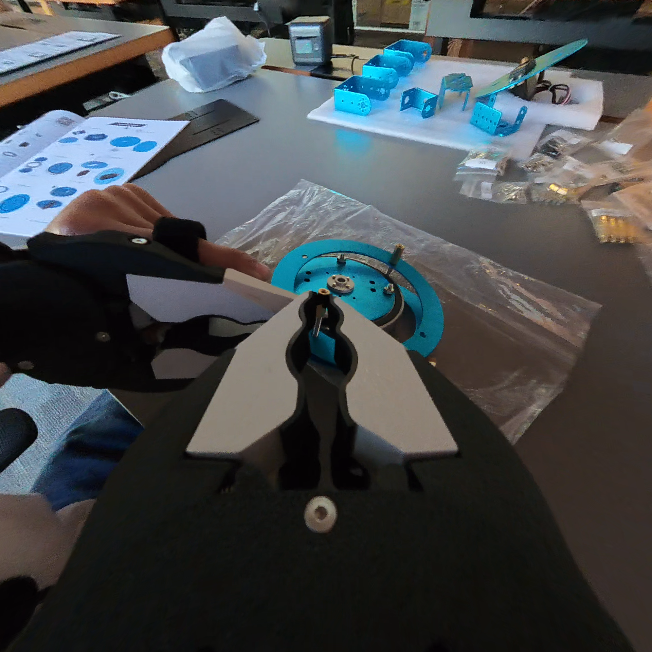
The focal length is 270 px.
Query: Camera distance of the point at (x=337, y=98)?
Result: The point at (x=337, y=98) sits about 0.41 metres away.
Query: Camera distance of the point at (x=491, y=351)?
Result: The point at (x=491, y=351) sits about 0.20 metres away.
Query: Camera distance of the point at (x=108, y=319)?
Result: The point at (x=108, y=319) sits about 0.13 metres away.
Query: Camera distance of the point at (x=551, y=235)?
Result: The point at (x=551, y=235) sits about 0.25 metres away.
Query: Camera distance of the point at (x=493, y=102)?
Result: The point at (x=493, y=102) sits about 0.35 metres away.
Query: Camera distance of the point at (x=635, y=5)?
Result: The point at (x=635, y=5) sits about 0.76 metres away.
